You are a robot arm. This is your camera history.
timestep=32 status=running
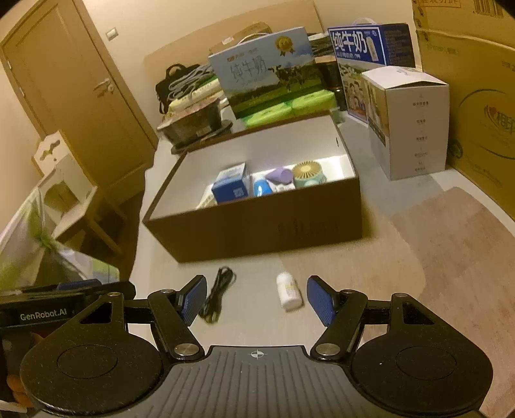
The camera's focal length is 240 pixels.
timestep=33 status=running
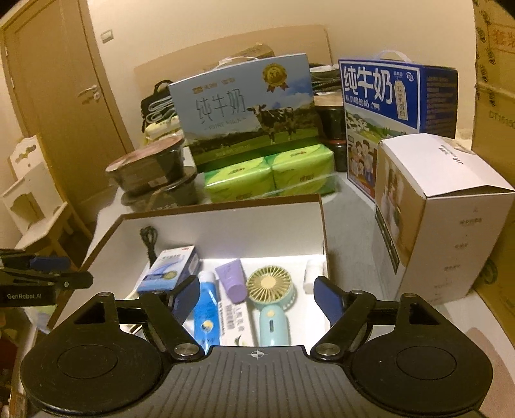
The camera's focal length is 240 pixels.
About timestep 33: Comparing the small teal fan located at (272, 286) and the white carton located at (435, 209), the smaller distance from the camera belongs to the white carton.
